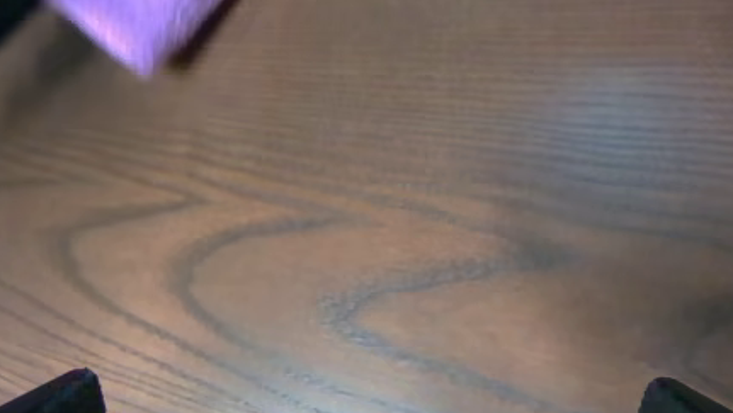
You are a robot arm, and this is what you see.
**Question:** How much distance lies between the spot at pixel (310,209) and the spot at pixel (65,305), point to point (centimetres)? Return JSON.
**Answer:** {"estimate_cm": 16.0}

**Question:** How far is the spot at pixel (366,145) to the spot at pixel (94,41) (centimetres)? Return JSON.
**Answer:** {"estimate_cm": 23.4}

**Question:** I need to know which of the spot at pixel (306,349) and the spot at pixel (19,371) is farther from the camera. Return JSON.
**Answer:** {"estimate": "spot at pixel (19,371)"}

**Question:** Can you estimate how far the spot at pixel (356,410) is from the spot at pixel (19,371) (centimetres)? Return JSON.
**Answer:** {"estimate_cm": 20.8}

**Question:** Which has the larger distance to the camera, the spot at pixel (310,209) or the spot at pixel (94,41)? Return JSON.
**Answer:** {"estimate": "spot at pixel (94,41)"}

